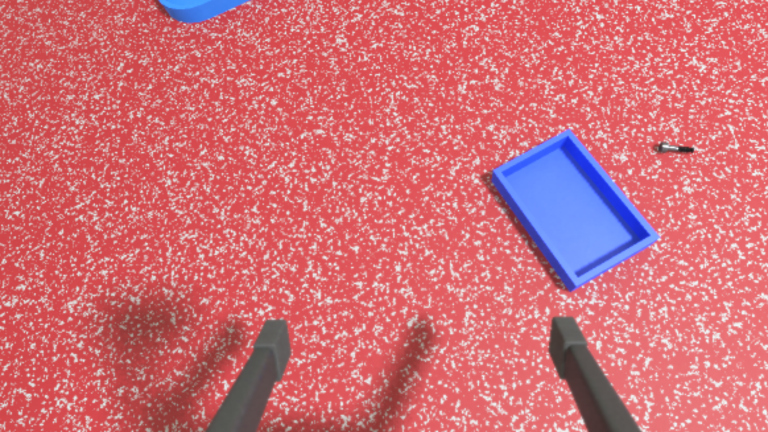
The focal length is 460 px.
For the bolt, give the up-or-down offset from the gripper's boresight in the wrist image.
=> Up 3.6 cm.
Would the gripper have to move left or right to meet the bolt?
=> Right.
Are my fingertips within 40 cm of the tray @ (573, 209)? True or false?
=> True.
need to line the fingers up with point (65, 293), which way, left or right?
=> Left.
